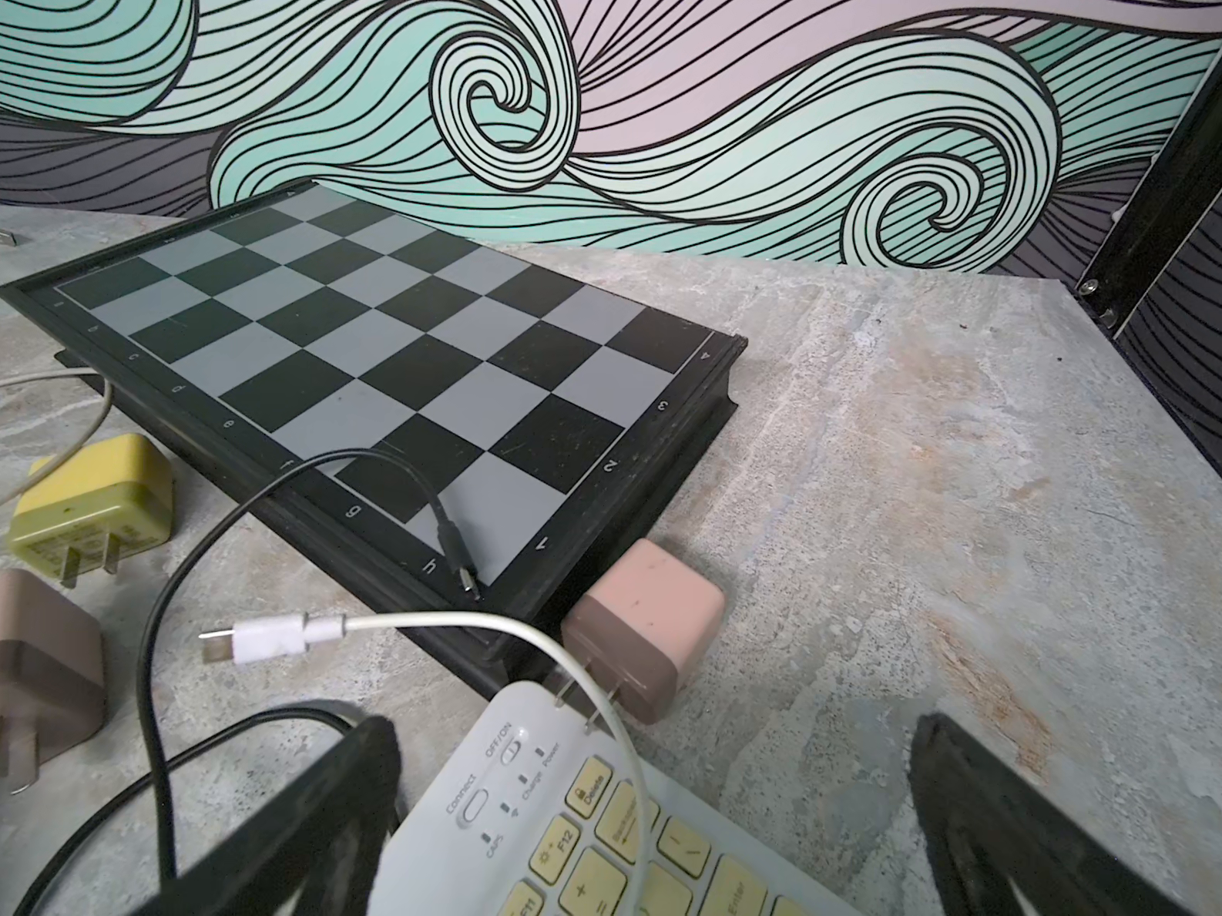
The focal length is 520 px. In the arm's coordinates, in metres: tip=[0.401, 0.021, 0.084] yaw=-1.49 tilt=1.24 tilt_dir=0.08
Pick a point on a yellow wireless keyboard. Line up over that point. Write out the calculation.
Yellow wireless keyboard: at (515, 840)
Spot straight below the gripper: (643, 836)
Error right in the image ≈ -0.037 m
Error up in the image ≈ -0.001 m
Image right, in the arm's axes = (cos(yaw), sin(yaw)) = (cos(-1.49), sin(-1.49)) = (0.081, -0.997)
Image up, in the arm's axes = (-sin(yaw), cos(yaw)) = (0.997, 0.081)
Move = error right × image right + error up × image up = -0.037 × (0.081, -0.997) + (-0.001) × (0.997, 0.081) = (-0.004, 0.037) m
New position = tip + move = (0.401, 0.021) + (-0.004, 0.037) = (0.397, 0.058) m
Length of the move = √((-0.004)² + 0.037²) = 0.037 m
Lined up already (within 0.02 m)? 0.037 ≥ 0.02, so no
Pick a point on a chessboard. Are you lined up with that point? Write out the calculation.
Chessboard: at (299, 327)
Spot straight below the gripper: (643, 836)
Error right in the image ≈ -0.172 m
Error up in the image ≈ 0.188 m
Image right, in the arm's axes = (cos(yaw), sin(yaw)) = (cos(-1.49), sin(-1.49)) = (0.081, -0.997)
Image up, in the arm's axes = (-sin(yaw), cos(yaw)) = (0.997, 0.081)
Move = error right × image right + error up × image up = -0.172 × (0.081, -0.997) + 0.188 × (0.997, 0.081) = (0.174, 0.187) m
New position = tip + move = (0.401, 0.021) + (0.174, 0.187) = (0.575, 0.208) m
Length of the move = √(0.174² + 0.187²) = 0.255 m
Lined up (within 0.02 m)? 0.255 ≥ 0.02, so no
